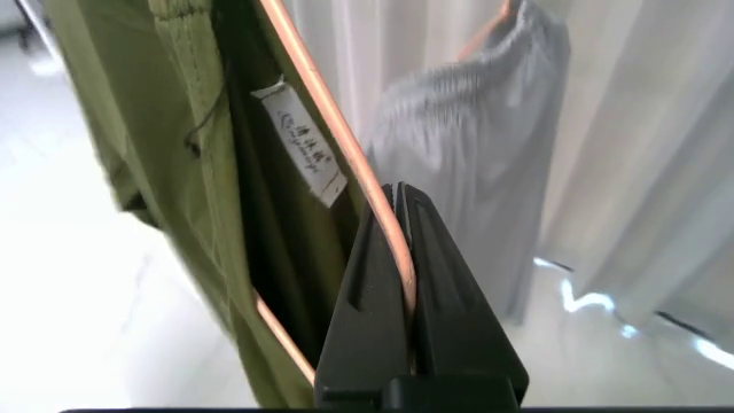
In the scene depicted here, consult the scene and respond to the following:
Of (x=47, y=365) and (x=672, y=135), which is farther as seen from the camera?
(x=47, y=365)

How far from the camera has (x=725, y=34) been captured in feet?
2.178

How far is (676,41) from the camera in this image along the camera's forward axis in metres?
0.724

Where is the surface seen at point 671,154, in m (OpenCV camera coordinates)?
(0.706, -0.115, 0.824)

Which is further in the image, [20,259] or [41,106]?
[41,106]

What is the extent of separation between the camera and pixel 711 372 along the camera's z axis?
1077 millimetres

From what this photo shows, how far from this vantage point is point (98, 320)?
4.130ft

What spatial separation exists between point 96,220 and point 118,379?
0.797m

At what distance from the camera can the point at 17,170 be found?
6.103 ft

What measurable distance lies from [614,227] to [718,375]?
0.562 m

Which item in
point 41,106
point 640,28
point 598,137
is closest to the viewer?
point 640,28

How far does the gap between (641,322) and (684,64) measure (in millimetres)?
803

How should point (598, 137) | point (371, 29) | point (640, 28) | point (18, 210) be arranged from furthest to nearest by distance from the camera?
point (18, 210) → point (371, 29) → point (598, 137) → point (640, 28)

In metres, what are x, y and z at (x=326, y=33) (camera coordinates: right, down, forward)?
(-0.135, -0.646, 1.386)

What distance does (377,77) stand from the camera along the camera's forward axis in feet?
4.217

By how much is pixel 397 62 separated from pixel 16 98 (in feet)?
8.793

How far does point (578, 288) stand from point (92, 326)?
1.658m

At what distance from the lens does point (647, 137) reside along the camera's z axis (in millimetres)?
865

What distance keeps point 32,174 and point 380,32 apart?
1.880 metres

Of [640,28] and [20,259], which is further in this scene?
[20,259]

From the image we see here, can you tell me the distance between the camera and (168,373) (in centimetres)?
112.8

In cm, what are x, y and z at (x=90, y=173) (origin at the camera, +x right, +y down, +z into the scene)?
(-137.2, -15.7, 184.3)

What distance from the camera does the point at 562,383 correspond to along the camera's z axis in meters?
1.064
